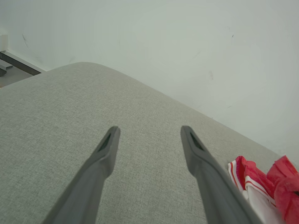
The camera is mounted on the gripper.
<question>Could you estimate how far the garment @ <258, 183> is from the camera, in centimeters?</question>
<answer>Roughly 22.7 cm.</answer>
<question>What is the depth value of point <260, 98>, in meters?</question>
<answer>Somewhere near 0.671 m.</answer>
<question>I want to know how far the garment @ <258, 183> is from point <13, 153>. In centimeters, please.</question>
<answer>Straight line: 32.0 cm.</answer>
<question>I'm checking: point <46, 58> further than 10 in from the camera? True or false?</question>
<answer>true</answer>
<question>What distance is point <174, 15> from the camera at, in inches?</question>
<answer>I'd say 22.4 in.</answer>
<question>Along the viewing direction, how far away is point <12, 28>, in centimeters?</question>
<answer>Maybe 71.6 cm.</answer>
